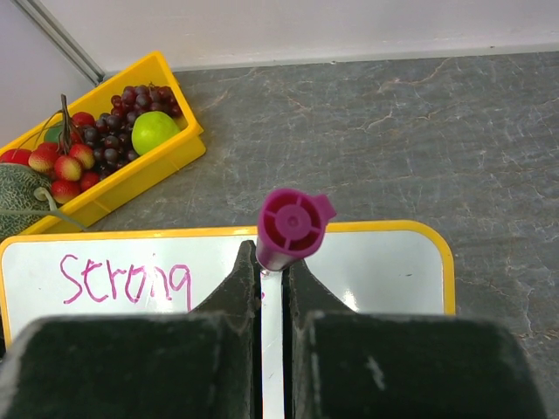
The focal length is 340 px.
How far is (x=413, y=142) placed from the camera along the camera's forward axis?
0.42 metres

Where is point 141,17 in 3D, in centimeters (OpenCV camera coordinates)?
(-24.9, -35.2, 61.5)

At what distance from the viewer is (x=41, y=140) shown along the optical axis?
602mm

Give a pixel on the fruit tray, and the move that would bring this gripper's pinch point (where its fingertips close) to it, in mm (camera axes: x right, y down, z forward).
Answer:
[144, 169], offset (-188, -76, 336)

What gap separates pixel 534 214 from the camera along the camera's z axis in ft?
1.11

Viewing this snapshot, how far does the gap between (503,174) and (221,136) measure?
381 mm

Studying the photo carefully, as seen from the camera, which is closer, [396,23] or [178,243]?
[178,243]

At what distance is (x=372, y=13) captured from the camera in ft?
1.59

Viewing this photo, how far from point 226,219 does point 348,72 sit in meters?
0.29

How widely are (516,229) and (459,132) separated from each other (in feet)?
0.44

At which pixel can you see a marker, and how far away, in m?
(292,225), 0.075 m

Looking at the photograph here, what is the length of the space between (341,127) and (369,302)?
31.8cm

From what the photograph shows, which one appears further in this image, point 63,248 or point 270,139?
point 270,139

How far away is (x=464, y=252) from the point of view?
0.34 metres

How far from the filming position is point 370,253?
19.9 centimetres

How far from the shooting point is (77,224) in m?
0.49

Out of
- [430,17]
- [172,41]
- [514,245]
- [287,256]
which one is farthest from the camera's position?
[172,41]

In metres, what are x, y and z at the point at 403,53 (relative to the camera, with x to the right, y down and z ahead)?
(0.185, -0.232, 0.501)

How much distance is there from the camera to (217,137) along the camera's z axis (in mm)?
536
